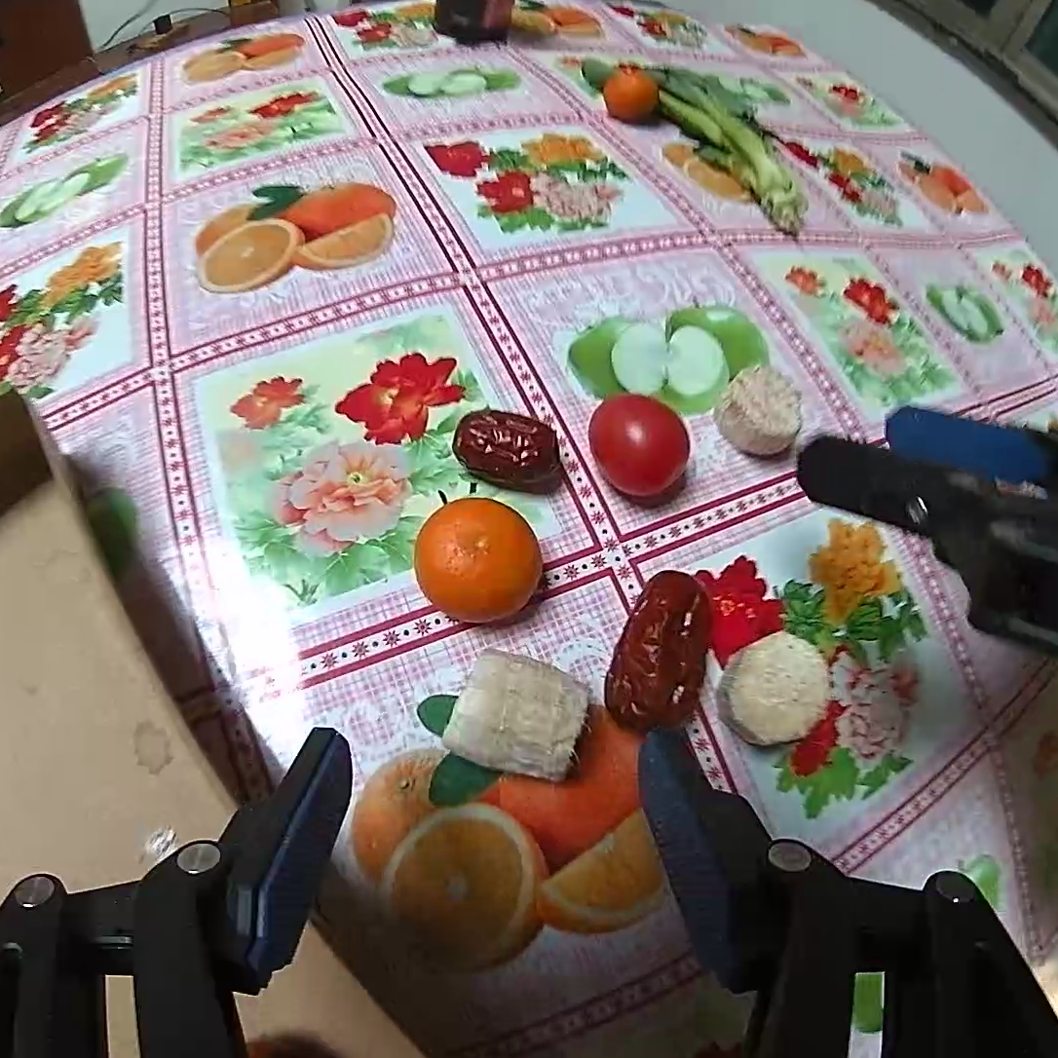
If x increases rightward in the image, is the image x of the tomato located at (639, 444) minus the image x of the orange located at (461, 884) positive or negative? Answer: Positive.
In a horizontally flipped copy of this photo, is the orange located at (461, 884) to the left or right of the tomato located at (639, 444)? Answer: Right.
